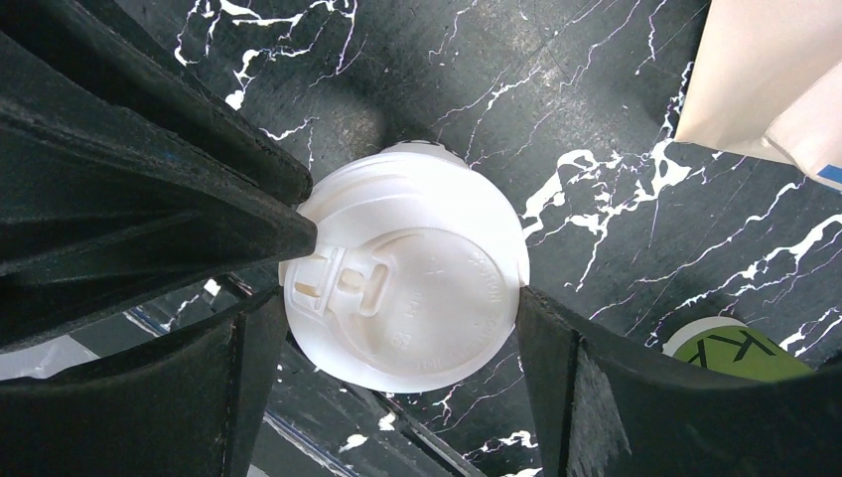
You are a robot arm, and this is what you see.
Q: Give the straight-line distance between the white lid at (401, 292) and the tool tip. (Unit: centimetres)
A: Around 0.7 cm to the white lid at (401, 292).
